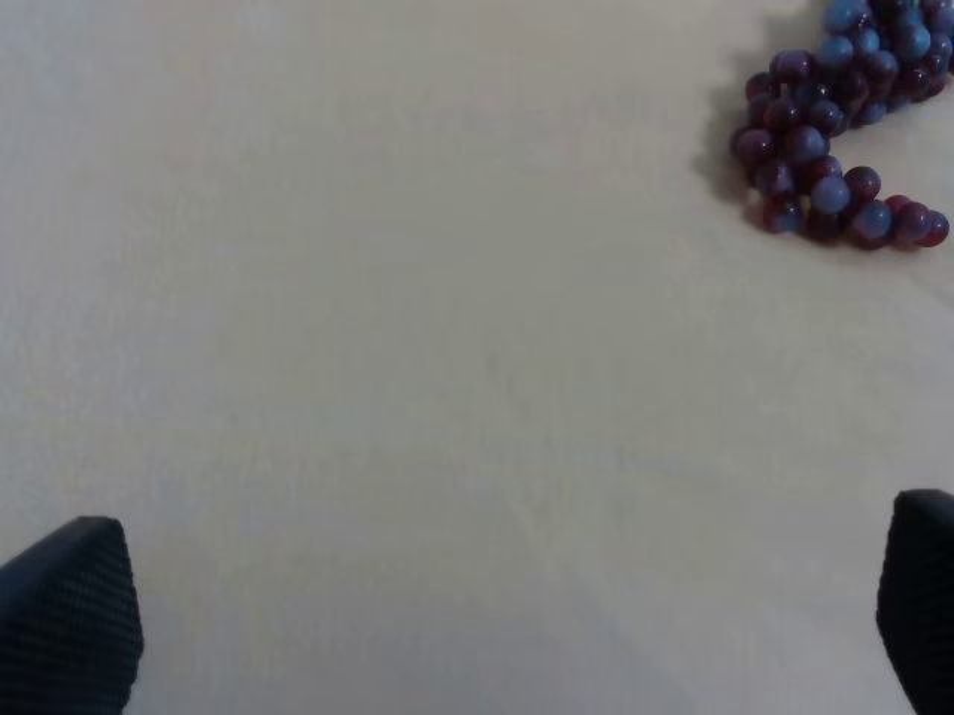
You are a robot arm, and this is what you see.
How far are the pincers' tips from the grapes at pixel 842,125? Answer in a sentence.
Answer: Distance from the claw tips to the grapes at pixel 842,125 is estimated at 43.7 centimeters.
